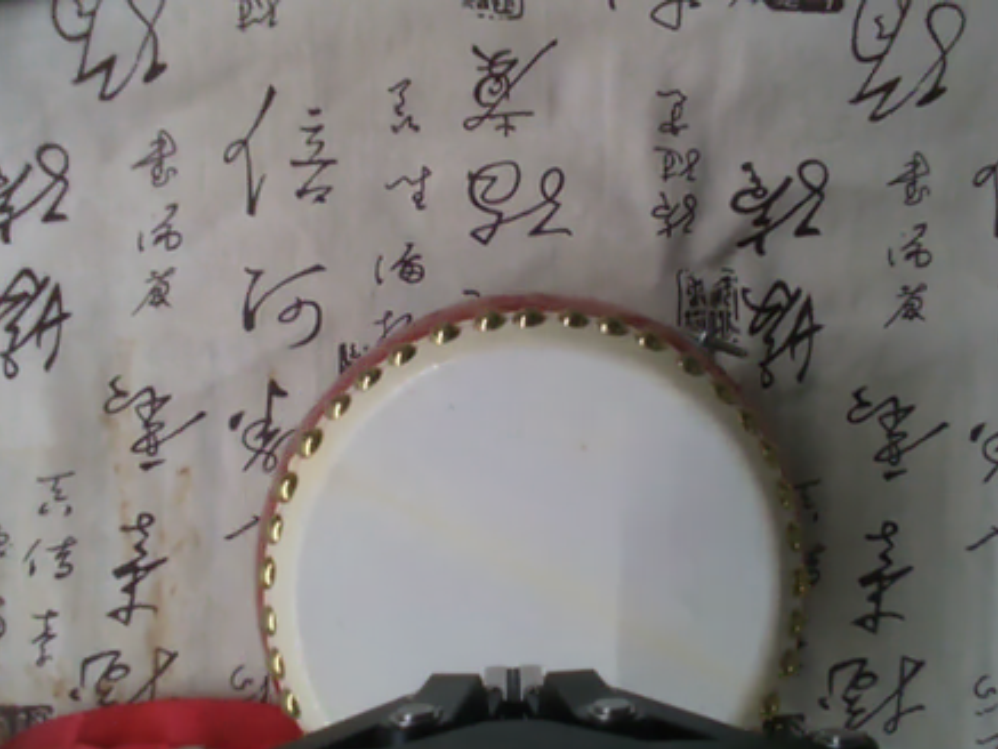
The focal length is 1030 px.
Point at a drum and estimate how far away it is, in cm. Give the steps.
Pixel: (528, 514)
Endpoints: (262, 515), (792, 506)
Apparent size = sqrt((792 - 262)^2 + (515 - 506)^2) = 530 px
Actual size: about 15.9 cm
Depth = focal length * actual size / apparent size = 1030 * 15.9 / 530 = 30.9 cm
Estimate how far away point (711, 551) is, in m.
0.302
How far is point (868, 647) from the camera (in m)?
0.419
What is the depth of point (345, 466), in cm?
30.1
